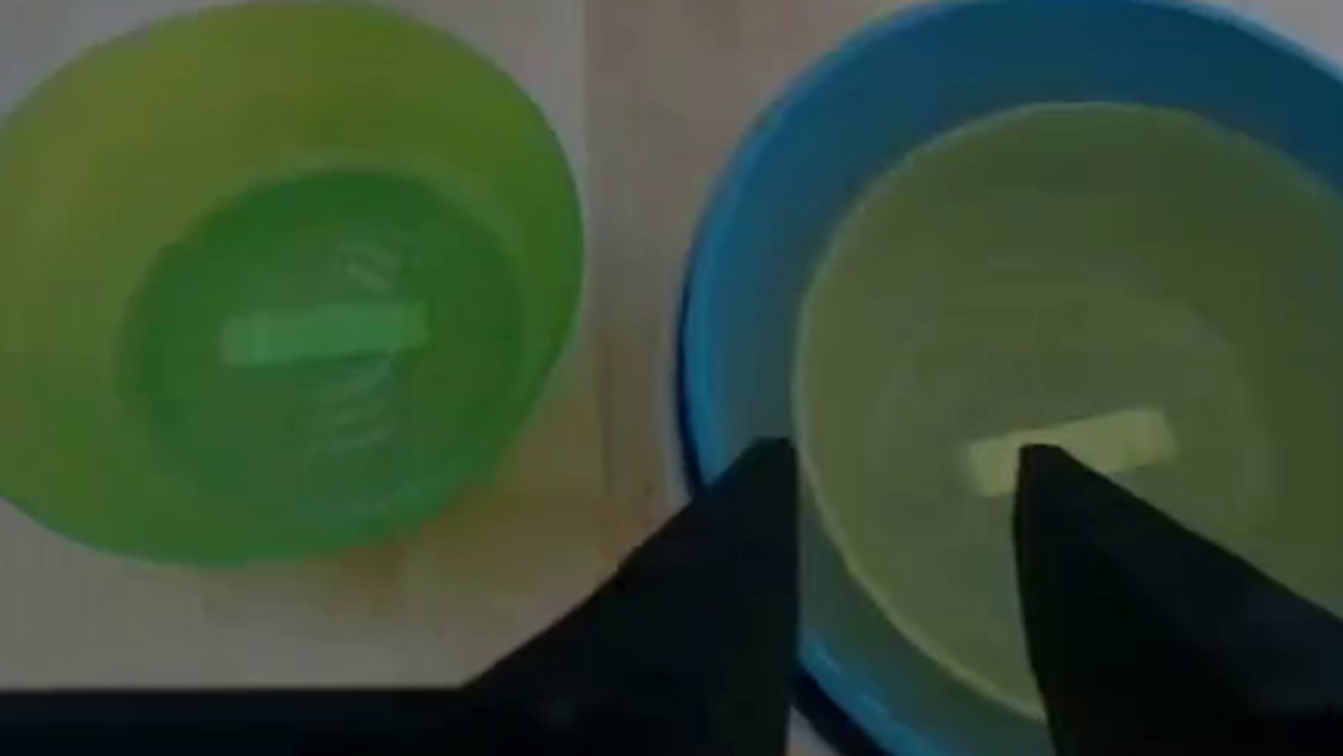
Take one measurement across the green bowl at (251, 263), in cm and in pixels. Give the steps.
Real span ≈ 12.0 cm
Edge pixels: (246, 4), (246, 560)
Span in pixels = 560 - 4 = 556 px
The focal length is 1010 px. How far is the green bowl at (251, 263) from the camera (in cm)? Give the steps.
Depth = focal length × real span / span in pixels = 1010 × 12.0 / 556 = 21.8 cm
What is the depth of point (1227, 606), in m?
0.07
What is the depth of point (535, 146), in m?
0.23
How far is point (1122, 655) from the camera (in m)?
0.07
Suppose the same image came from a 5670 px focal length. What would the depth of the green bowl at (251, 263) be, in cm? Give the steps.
Depth = focal length × real span / span in pixels = 5670 × 12.0 / 556 = 122.4 cm
